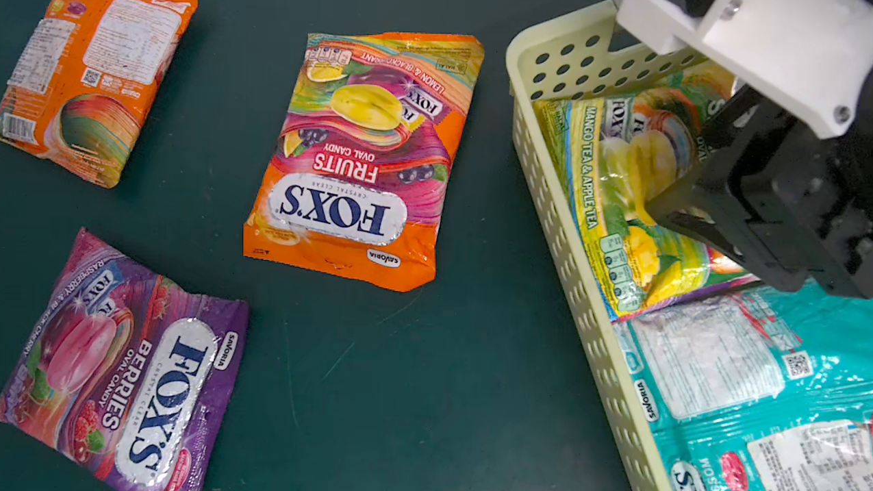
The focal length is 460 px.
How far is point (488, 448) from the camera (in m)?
0.282
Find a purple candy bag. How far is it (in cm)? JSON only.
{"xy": [122, 379], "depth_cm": 28.5}
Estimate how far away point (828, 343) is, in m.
0.262
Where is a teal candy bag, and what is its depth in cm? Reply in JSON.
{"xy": [815, 439], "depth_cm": 25.5}
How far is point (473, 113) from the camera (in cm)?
33.5
